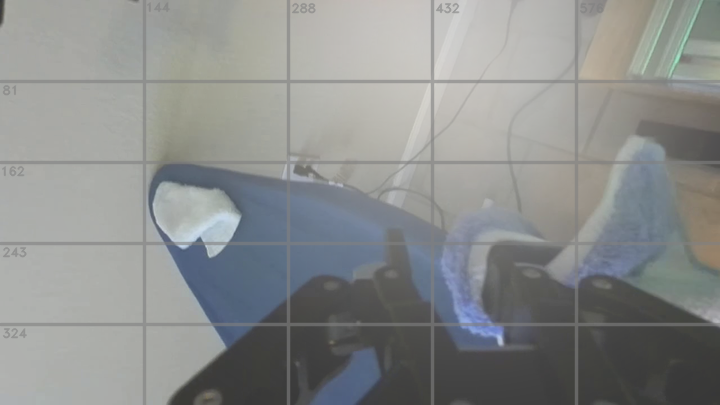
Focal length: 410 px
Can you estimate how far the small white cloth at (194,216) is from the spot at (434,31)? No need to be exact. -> ~937 mm
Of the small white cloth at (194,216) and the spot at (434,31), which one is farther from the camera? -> the spot at (434,31)
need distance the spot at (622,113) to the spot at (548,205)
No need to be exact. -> ~313 mm
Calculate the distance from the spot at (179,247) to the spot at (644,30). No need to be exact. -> ~740 mm
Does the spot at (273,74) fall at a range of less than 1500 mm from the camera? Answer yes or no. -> yes
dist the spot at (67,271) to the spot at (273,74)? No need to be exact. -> ~563 mm
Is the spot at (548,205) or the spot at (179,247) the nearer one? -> the spot at (179,247)
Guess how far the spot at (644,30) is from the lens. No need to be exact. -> ~432 mm
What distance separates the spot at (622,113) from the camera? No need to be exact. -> ~1122 mm
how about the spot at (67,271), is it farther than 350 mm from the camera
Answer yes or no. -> yes
